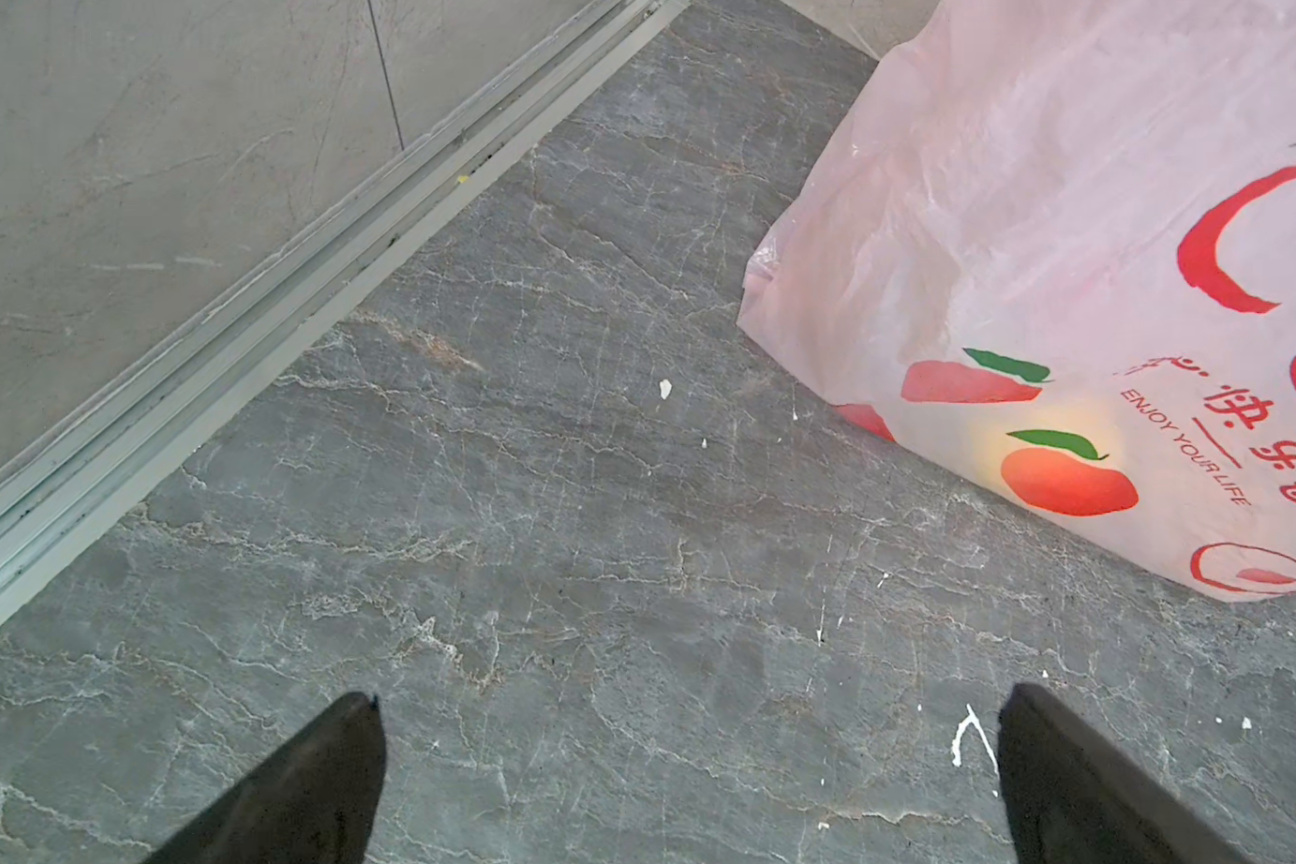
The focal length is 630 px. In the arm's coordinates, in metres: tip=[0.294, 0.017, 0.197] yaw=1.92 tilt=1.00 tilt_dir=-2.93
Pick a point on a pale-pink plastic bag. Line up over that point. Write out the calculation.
Pale-pink plastic bag: pixel (1177, 253)
Spot straight below the gripper: (589, 758)
Gap right in the image ≈ 0.134 m
Gap up in the image ≈ 0.108 m
Image right, in the arm's axes = (cos(yaw), sin(yaw)) = (cos(1.92), sin(1.92)) = (-0.342, 0.940)
Image up, in the arm's axes = (-sin(yaw), cos(yaw)) = (-0.940, -0.342)
Move = gap right × image right + gap up × image up = 0.134 × (-0.342, 0.940) + 0.108 × (-0.940, -0.342) = (-0.147, 0.089) m
Target = tip + move = (0.294, 0.017) + (-0.147, 0.089) = (0.147, 0.106) m
Distance to move = √((-0.147)² + 0.089²) = 0.172 m
Lined up to begin with (within 0.02 m)? 0.172 ≥ 0.02, so no
